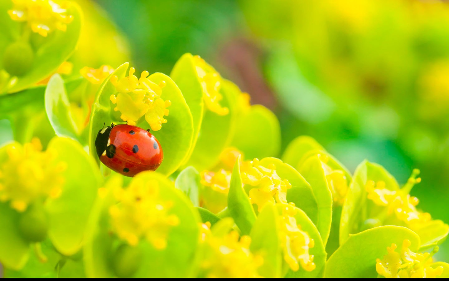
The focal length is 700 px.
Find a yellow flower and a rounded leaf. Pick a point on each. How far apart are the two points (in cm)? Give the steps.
Yellow flower: at (142, 213), depth ≈ 6.3 cm
Rounded leaf: at (367, 251), depth ≈ 7.6 cm
Gap across the image ≈ 2.4 cm
Depth gap = 7.6 - 6.3 = 1.3 cm
Distance = sqrt(gap across the image^2 + depth gap^2) = sqrt(2.4^2 + 1.3^2) = 2.7 cm
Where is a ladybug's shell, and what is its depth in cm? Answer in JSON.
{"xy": [131, 150], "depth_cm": 7.8}
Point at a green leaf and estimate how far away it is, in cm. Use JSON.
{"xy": [72, 196], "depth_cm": 6.6}
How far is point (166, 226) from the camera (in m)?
0.06
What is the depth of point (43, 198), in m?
0.07
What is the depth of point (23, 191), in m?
0.07
